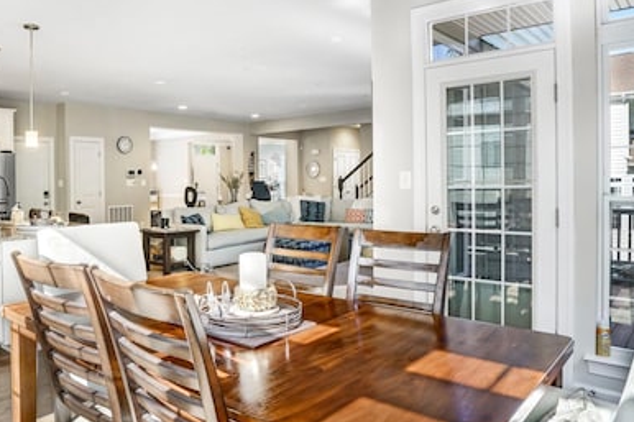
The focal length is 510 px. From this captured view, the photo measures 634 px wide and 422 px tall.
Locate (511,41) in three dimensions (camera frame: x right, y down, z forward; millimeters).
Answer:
(1187, -1046, 3195)

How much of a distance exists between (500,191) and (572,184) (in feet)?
1.38

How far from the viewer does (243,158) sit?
11953mm

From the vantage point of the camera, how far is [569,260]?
9.95 ft

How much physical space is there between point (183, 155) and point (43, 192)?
4.73m

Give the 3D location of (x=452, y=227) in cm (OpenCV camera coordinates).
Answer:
(89, 10, 348)

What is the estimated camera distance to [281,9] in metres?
4.14

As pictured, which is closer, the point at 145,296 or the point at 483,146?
the point at 145,296

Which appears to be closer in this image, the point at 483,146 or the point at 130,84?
the point at 483,146

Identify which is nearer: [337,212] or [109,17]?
[109,17]

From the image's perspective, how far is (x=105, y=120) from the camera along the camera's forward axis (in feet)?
29.8

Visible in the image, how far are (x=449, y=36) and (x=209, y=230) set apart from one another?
517 cm

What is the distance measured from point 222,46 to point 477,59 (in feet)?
9.59

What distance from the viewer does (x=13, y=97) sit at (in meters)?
7.83

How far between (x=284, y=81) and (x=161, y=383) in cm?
650

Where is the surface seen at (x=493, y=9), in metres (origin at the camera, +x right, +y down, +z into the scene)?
(1.10, -1.27, 3.23)

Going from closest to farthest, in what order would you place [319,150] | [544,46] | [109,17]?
[544,46]
[109,17]
[319,150]

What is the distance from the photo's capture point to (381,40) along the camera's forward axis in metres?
3.66

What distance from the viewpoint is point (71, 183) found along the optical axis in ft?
28.0

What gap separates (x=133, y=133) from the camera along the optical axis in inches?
376

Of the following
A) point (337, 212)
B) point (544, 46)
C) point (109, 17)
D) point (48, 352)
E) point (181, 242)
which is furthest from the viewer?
point (337, 212)

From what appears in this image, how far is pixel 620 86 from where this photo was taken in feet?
9.52

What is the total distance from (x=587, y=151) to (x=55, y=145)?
8.23 metres
